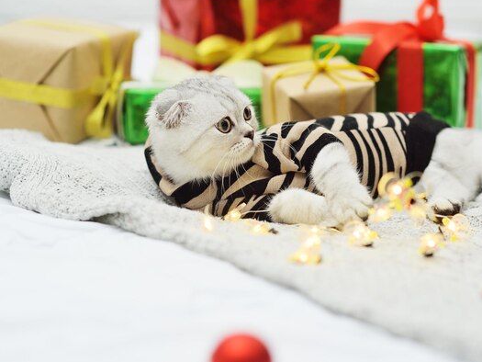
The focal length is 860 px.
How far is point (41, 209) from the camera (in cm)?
79.1
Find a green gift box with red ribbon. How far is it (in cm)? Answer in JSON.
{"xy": [417, 65], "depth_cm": 100.6}
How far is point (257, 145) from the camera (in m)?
0.83
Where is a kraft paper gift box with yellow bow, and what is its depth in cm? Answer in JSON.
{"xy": [317, 89], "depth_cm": 95.6}
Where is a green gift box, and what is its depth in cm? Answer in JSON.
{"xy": [434, 77], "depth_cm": 100.5}
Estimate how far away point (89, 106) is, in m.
1.03
